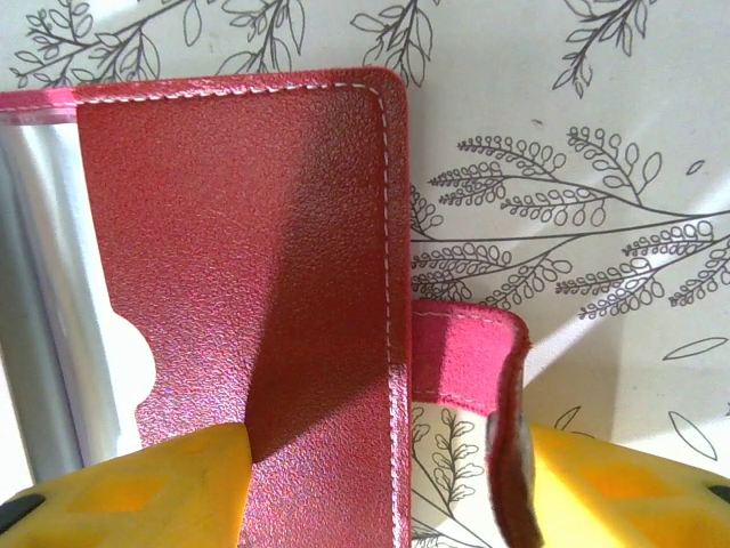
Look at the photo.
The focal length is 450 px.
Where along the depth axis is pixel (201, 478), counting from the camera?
Approximately 2.8 in.
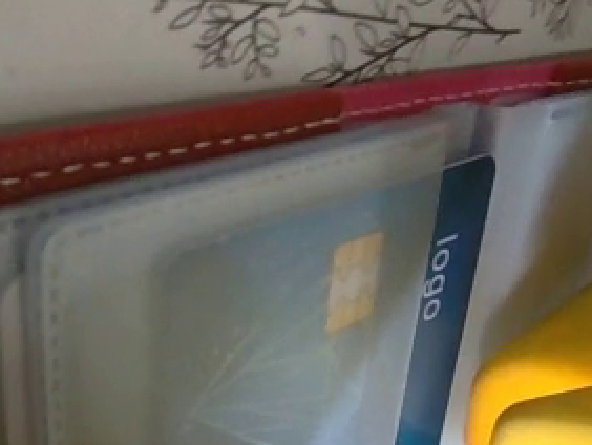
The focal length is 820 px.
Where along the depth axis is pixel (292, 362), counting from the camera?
Approximately 3.6 in.
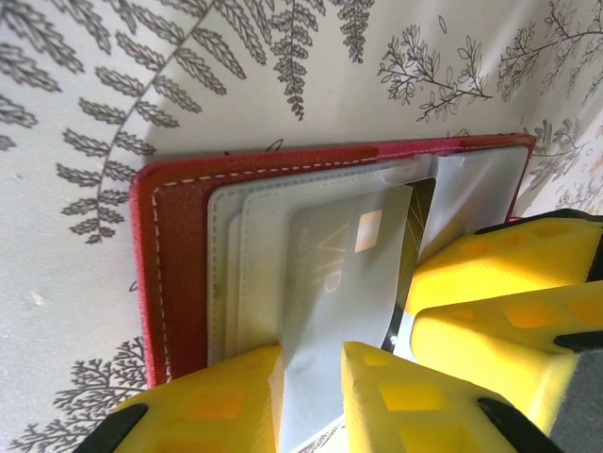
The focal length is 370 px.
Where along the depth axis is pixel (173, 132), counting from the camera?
Approximately 2.5 in.
